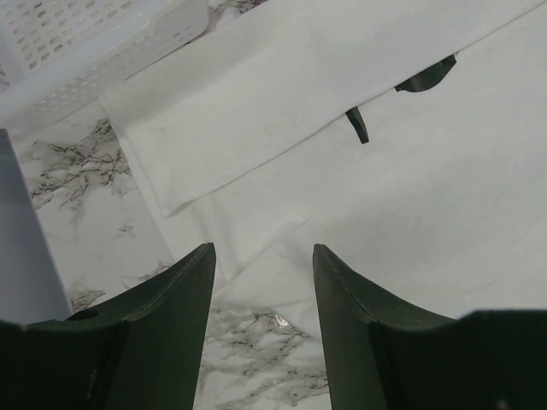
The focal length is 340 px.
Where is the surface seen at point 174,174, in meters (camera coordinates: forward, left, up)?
(0.309, 0.093, 0.032)

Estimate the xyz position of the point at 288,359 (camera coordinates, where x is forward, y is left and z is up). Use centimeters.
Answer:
(30.1, -1.1, -13.5)

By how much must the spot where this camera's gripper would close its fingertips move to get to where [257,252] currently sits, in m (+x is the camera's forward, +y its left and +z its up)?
(0.149, 0.010, -0.020)

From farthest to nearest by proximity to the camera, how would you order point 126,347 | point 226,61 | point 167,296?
point 226,61
point 167,296
point 126,347

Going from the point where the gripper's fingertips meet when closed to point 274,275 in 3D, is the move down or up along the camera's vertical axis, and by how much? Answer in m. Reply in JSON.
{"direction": "down", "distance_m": 0.040}

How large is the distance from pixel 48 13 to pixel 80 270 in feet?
0.82

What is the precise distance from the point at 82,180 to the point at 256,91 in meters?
0.19

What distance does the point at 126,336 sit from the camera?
64 mm

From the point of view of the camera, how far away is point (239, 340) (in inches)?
12.08

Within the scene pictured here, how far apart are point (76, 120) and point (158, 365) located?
320 millimetres

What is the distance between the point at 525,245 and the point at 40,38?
47.4 cm

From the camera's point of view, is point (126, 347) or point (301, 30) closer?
point (126, 347)

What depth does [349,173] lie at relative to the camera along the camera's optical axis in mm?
285

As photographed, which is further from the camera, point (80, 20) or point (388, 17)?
point (80, 20)

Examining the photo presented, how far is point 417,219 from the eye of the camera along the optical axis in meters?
0.28

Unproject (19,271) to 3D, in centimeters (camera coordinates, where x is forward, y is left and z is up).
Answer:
(33.7, 26.1, -6.3)

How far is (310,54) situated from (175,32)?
11.3 centimetres

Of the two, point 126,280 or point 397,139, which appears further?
point 126,280

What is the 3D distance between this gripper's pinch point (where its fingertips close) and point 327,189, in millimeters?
152

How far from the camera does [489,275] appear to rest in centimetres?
27.1

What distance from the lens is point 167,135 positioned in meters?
0.31

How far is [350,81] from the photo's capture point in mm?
283

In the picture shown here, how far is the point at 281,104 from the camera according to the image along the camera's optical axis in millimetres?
292

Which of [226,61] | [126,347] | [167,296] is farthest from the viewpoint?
[226,61]

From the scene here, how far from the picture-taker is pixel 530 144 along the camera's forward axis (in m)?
0.26

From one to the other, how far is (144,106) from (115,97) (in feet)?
0.10

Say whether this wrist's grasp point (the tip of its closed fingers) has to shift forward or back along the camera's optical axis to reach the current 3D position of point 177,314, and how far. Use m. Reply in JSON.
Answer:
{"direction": "back", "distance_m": 0.055}
